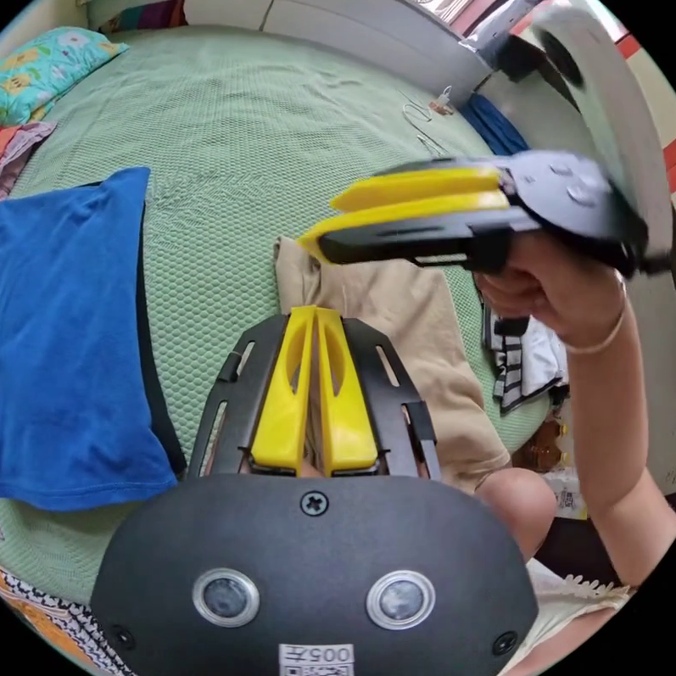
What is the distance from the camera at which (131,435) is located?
16.1 cm

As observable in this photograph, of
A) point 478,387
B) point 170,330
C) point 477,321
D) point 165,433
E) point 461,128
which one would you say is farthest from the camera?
point 461,128

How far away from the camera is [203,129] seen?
0.306 m

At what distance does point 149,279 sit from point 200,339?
0.106 m

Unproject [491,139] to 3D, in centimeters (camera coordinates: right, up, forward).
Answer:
(121.2, 146.4, 119.3)

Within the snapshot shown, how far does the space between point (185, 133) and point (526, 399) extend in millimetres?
1022

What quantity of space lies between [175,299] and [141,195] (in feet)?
0.537

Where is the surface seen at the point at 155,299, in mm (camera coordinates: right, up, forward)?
(-220, 44, 233)

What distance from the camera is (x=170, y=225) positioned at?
0.258 meters

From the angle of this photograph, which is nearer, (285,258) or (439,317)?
(285,258)

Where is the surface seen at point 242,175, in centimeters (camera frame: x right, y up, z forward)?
(-15.6, 26.8, 31.7)

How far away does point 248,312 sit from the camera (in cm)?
28.4

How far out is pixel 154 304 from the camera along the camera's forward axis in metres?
0.231

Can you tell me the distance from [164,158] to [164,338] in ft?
1.089

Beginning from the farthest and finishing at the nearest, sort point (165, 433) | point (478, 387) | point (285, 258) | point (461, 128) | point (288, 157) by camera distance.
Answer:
point (461, 128) → point (478, 387) → point (288, 157) → point (285, 258) → point (165, 433)

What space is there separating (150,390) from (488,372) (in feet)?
2.078

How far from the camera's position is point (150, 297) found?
0.755ft

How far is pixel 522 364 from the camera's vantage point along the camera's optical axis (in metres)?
0.505

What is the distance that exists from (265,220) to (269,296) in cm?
12.6

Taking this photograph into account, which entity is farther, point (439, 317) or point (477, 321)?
point (477, 321)

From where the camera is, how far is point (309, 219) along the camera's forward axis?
35.3 centimetres

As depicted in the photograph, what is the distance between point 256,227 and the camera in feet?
1.019
